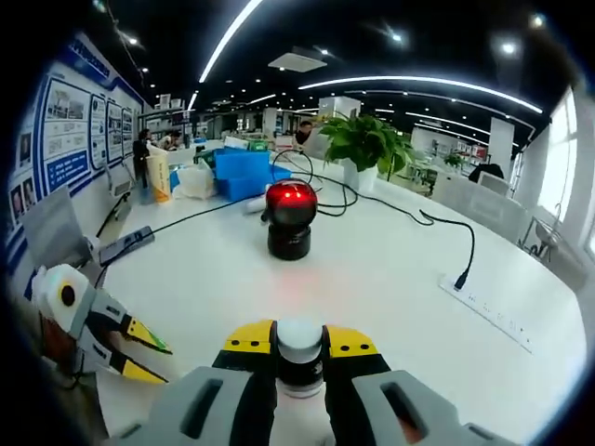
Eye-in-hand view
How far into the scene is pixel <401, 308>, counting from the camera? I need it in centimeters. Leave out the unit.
26.3
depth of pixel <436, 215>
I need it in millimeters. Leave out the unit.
627
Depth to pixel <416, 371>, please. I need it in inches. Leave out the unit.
6.6
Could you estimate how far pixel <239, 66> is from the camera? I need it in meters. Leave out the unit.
3.207
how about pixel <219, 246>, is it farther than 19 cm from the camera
yep
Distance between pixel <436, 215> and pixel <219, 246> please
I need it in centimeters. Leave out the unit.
71.9
